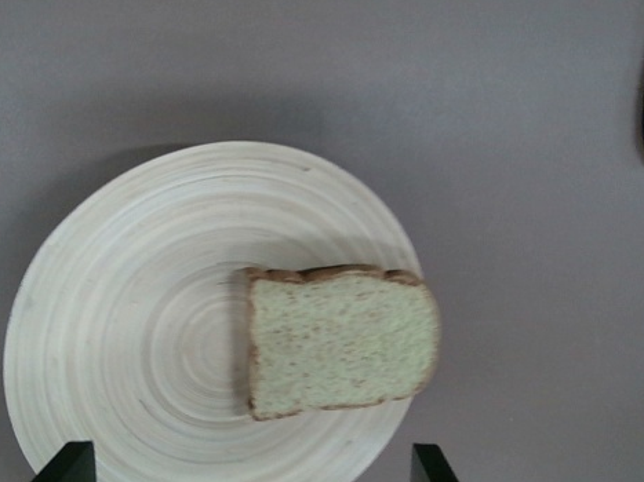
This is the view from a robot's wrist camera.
Tell me the distance from the viewpoint to pixel (x=317, y=473).
Answer: about 42.4 centimeters
Which is closest to the camera between pixel (x=254, y=346) and pixel (x=480, y=65)?
Answer: pixel (x=254, y=346)
How far would I have to move to get from pixel (x=317, y=473) to pixel (x=357, y=430) in a straight line?
Answer: about 4.7 centimeters
How far away from the viewer does pixel (x=319, y=393) sit?
Answer: about 40.0 centimeters
